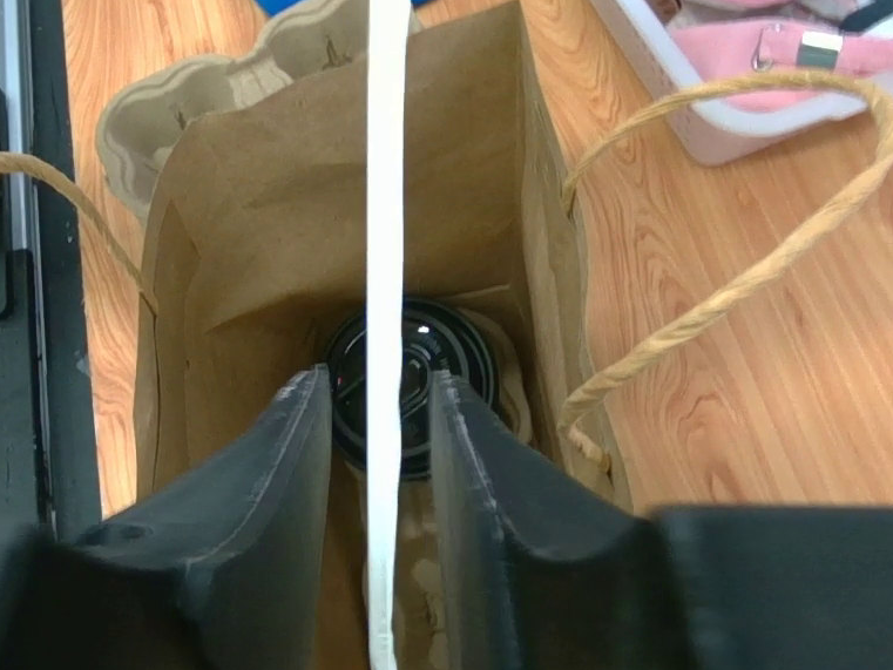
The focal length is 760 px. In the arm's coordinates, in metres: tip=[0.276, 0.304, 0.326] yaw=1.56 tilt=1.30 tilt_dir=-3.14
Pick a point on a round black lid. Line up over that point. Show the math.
Round black lid: at (432, 347)
Where the gripper would land: (411, 555)
Gap right in the image: about 0.014 m
Gap up in the image: about 0.092 m
Image right, in the arm's axes = (cos(yaw), sin(yaw)) = (cos(1.56), sin(1.56)) = (0.011, 1.000)
Image up, in the arm's axes = (-sin(yaw), cos(yaw)) = (-1.000, 0.011)
Move = gap right * image right + gap up * image up = 0.014 * (0.011, 1.000) + 0.092 * (-1.000, 0.011) = (-0.092, 0.015) m
Goal = tip + move = (0.276, 0.304) + (-0.092, 0.015) = (0.184, 0.319) m
Distance to move = sqrt((-0.092)^2 + 0.015^2) = 0.093 m
Lined up before moving (within 0.02 m)? 0.093 >= 0.02, so no
